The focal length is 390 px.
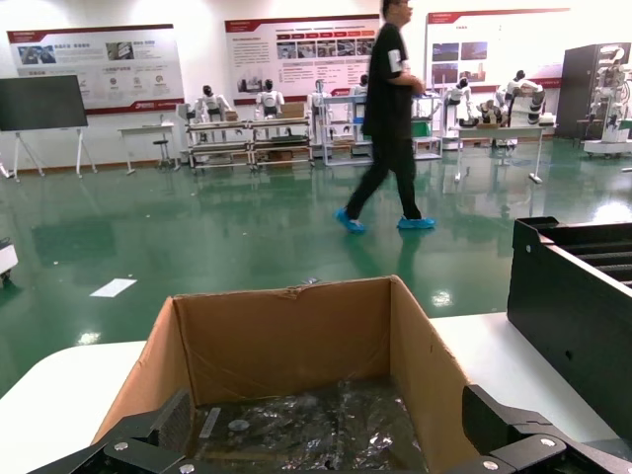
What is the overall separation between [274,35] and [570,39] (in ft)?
17.322

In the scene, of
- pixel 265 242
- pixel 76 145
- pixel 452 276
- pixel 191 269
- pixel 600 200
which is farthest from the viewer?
pixel 76 145

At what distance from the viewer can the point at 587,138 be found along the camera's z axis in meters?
6.190

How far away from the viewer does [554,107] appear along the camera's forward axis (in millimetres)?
7103

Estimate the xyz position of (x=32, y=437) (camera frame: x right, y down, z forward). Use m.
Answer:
(-0.307, 0.221, 0.418)

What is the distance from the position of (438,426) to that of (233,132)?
6487 mm

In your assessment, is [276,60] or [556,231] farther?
[276,60]

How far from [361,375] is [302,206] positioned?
3.724m

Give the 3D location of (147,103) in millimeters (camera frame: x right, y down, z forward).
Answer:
(-2766, -2203, 6425)

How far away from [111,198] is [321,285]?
5189 millimetres

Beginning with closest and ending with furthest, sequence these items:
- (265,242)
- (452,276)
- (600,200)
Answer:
(452,276)
(265,242)
(600,200)

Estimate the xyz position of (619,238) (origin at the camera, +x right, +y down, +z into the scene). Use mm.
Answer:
(443, 5, 555)

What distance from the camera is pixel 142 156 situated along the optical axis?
657.6 cm

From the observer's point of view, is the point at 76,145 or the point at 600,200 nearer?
the point at 600,200

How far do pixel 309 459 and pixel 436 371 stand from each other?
15.4cm

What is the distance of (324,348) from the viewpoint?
0.430 m

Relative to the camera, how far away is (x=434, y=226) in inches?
131.75

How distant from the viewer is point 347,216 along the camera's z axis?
3.216m

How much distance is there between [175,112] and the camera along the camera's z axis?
21.494 ft

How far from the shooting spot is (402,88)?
2521 millimetres

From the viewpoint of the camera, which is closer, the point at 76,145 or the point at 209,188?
the point at 209,188

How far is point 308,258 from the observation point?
9.435ft

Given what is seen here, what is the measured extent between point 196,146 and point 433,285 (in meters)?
4.996
